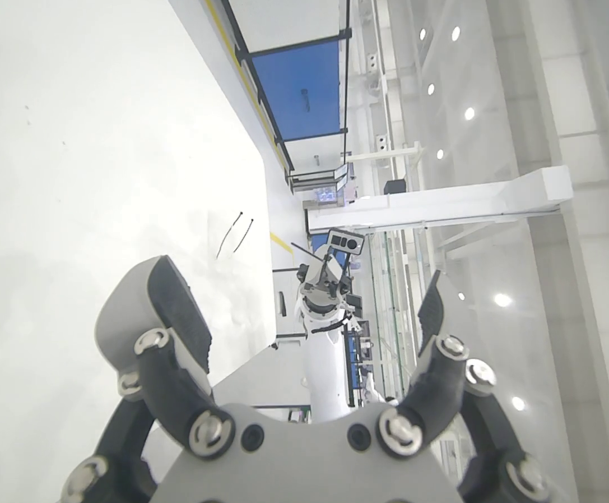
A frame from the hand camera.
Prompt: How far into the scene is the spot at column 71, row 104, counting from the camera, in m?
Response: around 0.203 meters

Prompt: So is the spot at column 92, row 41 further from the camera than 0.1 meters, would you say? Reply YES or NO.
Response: YES

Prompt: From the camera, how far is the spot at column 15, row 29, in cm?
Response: around 16.6 centimeters

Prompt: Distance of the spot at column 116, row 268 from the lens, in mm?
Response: around 246 millimeters

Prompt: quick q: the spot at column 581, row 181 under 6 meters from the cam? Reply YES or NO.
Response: YES

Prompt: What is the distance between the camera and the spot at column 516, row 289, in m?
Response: around 2.965 meters

